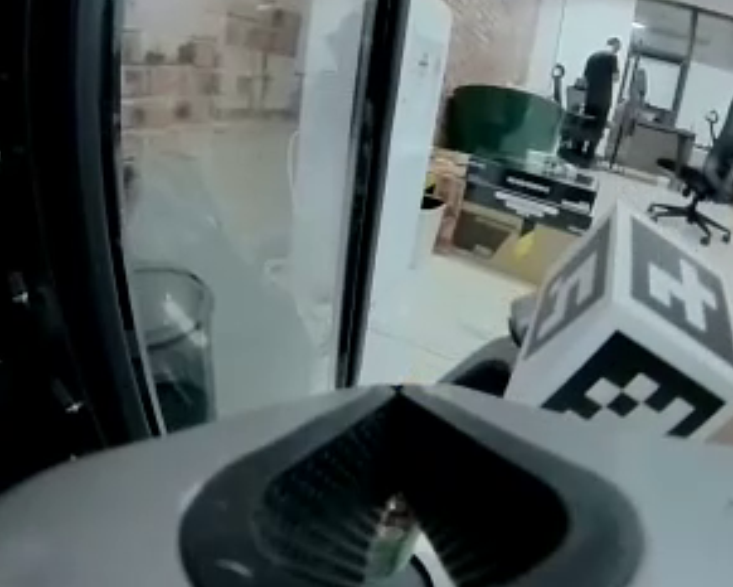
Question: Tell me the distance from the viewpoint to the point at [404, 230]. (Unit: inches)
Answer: ~41.6 in

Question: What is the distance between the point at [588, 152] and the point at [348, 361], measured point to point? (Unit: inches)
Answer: ~157.9 in

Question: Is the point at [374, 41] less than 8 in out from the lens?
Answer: no

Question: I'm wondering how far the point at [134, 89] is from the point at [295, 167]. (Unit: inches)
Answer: ~8.0 in

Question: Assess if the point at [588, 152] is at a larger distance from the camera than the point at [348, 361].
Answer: yes

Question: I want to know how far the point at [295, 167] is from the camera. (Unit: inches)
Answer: ~16.1 in

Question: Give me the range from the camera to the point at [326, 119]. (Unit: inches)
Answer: ~16.2 in

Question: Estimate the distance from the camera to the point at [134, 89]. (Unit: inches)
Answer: ~8.9 in

